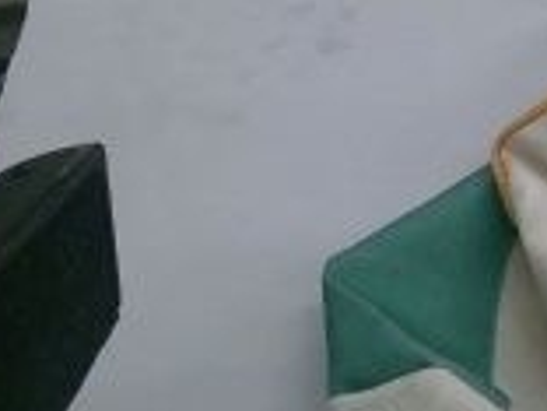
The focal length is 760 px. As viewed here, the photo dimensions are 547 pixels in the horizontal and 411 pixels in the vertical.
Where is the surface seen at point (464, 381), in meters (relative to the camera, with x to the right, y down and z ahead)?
(0.039, 0.035, 0.154)

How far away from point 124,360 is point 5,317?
0.13 meters

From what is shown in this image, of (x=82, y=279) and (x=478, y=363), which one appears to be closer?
(x=82, y=279)

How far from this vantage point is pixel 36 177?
0.295 feet

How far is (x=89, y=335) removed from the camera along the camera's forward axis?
0.09 meters

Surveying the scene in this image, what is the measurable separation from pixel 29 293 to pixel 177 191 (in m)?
0.16

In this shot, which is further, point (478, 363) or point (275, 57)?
point (275, 57)

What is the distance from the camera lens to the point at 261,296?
0.21 meters

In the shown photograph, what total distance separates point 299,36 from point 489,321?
0.483 feet

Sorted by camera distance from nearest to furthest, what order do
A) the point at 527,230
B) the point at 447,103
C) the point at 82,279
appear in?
the point at 82,279 < the point at 527,230 < the point at 447,103

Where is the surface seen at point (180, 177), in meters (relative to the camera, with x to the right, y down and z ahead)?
(-0.028, -0.009, 0.242)

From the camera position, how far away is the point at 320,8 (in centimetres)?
30.4

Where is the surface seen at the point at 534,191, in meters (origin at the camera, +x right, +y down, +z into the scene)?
(0.064, -0.003, 0.181)

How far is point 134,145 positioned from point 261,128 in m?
0.04

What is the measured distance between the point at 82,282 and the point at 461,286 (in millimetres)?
120

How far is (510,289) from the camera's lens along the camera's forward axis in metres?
0.19

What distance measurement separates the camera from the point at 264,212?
0.23 metres

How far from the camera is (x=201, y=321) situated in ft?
0.67

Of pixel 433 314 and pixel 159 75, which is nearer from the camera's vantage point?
pixel 433 314

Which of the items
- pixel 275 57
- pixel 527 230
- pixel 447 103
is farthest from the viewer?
pixel 275 57

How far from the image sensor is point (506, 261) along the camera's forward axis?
19.6cm

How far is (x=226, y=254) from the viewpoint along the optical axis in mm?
219

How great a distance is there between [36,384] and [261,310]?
0.12m
